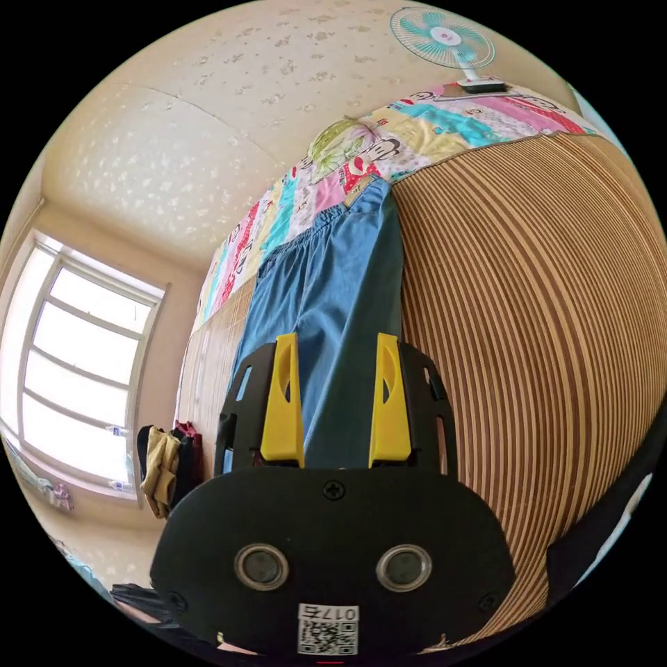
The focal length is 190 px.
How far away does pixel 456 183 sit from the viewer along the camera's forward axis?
0.21 meters

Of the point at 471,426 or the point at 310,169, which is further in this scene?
the point at 310,169

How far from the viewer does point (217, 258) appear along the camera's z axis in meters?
1.19

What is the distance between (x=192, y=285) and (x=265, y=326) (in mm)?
1672

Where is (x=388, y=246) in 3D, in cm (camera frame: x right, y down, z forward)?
(7.1, -12.3, 23.3)

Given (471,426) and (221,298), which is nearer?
(471,426)

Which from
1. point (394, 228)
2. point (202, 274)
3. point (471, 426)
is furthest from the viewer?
point (202, 274)

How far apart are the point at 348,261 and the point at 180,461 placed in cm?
72.8

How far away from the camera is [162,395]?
3.777 ft

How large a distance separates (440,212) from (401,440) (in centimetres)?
29.3

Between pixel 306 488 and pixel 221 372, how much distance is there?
588 millimetres

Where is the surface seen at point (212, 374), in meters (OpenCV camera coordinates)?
(-0.410, 0.118, 0.576)

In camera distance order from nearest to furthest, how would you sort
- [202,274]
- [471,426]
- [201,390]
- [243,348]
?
1. [471,426]
2. [243,348]
3. [201,390]
4. [202,274]

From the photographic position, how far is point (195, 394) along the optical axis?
0.68m

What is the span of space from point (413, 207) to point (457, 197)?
0.240 ft

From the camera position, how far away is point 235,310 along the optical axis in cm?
58.7

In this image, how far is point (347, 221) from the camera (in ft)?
1.01

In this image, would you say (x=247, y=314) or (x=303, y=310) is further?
(x=247, y=314)

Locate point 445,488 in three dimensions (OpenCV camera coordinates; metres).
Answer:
(0.033, 0.044, 0.041)

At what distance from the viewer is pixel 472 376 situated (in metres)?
0.15

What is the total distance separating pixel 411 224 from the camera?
246 mm

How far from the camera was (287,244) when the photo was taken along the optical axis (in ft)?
1.55

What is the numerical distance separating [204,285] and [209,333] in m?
0.68
